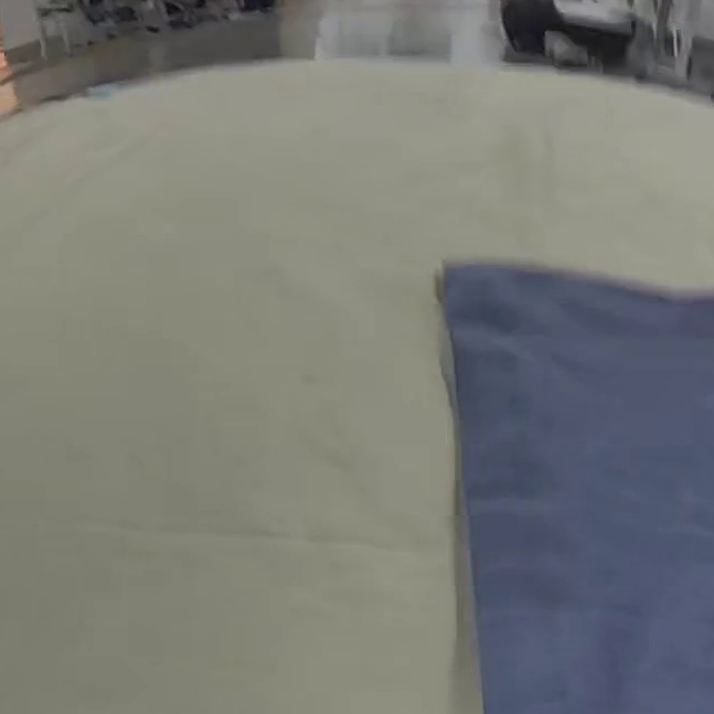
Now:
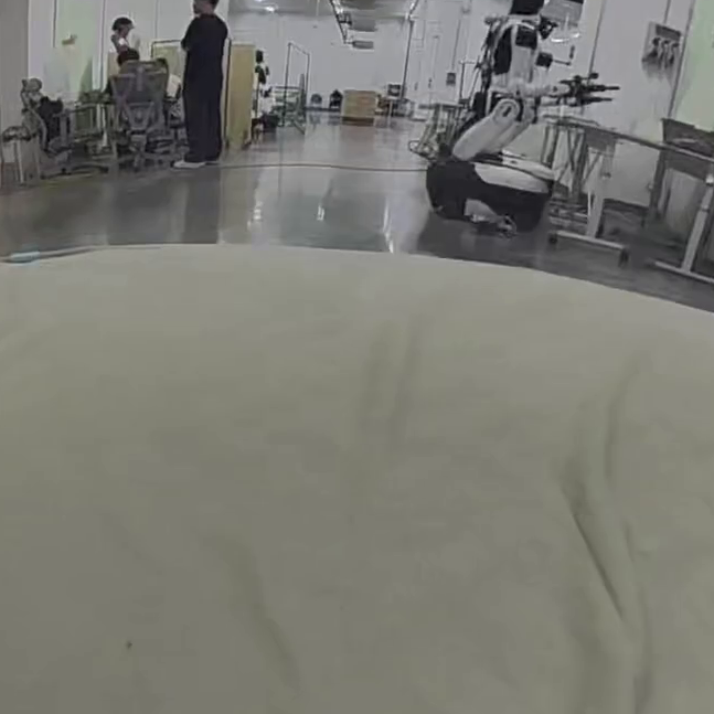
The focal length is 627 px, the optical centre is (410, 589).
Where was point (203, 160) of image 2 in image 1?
[258, 10]
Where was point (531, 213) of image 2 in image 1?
[615, 50]
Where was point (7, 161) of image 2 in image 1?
[49, 35]
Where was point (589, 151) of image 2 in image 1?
out of view
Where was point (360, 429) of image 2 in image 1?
[509, 199]
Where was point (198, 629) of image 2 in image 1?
[377, 361]
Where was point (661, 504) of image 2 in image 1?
out of view
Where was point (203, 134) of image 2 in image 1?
out of view
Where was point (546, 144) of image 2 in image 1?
out of view
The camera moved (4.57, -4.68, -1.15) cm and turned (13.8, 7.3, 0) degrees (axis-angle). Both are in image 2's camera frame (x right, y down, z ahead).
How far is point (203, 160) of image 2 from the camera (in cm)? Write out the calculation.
In image 1: (258, 10)
Lens distortion: too large to triangulate
Depth ≈ 466.0 cm
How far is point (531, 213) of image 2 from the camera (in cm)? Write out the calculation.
In image 1: (615, 50)
Lens distortion: too large to triangulate
Depth ≈ 325.5 cm
